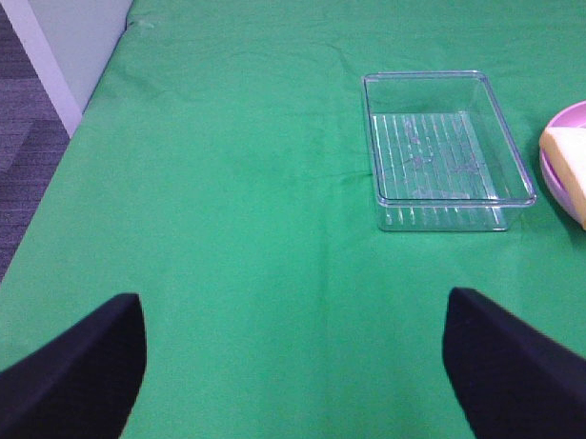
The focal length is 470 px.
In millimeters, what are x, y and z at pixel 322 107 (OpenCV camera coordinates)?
(35, -135, 559)

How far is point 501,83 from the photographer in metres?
0.58

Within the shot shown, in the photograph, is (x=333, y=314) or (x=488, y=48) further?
(x=488, y=48)

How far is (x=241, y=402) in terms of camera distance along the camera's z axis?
349 mm

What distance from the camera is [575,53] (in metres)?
0.62

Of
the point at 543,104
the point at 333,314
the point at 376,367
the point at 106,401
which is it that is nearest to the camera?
the point at 106,401

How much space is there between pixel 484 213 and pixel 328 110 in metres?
0.22

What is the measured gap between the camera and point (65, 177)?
1.624 ft

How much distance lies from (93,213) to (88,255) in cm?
5.0

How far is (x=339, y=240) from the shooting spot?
1.431ft

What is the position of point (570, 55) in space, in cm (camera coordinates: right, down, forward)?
(36.3, -21.5, 61.4)

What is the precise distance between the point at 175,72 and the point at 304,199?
0.28 m

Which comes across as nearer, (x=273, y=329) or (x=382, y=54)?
(x=273, y=329)

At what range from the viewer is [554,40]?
63.7 centimetres

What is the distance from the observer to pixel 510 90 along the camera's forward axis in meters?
0.57

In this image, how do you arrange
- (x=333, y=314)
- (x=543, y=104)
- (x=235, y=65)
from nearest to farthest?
(x=333, y=314)
(x=543, y=104)
(x=235, y=65)

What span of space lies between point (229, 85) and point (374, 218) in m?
0.27

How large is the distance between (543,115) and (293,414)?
43.3 centimetres

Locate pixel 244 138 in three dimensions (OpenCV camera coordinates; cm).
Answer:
(-5.5, -9.2, 52.8)

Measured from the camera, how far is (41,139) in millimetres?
1527

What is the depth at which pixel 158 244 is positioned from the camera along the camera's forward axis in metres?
0.44

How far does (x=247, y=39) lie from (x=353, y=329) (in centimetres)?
45.2

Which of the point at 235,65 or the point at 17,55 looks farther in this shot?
the point at 17,55
